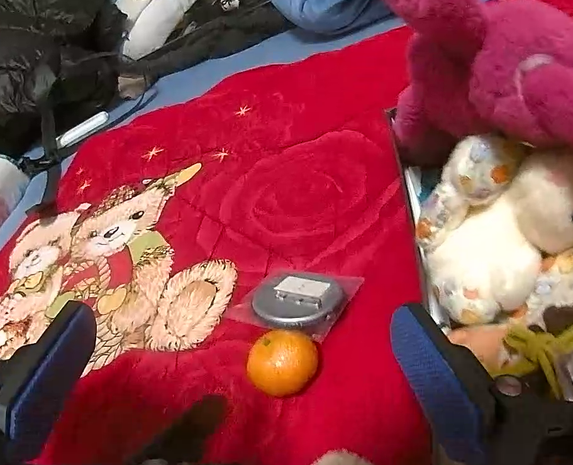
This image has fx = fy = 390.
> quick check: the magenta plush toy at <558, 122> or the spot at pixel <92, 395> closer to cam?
The magenta plush toy at <558, 122>.
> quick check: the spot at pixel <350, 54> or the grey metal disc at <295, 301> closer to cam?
The grey metal disc at <295, 301>.
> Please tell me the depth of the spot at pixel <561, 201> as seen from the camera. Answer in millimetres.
122 millimetres.
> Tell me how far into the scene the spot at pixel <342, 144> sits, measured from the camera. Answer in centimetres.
34.8 centimetres.
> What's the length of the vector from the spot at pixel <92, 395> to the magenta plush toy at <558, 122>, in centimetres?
30.4 centimetres.
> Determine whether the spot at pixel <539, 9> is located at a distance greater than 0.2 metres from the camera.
No.
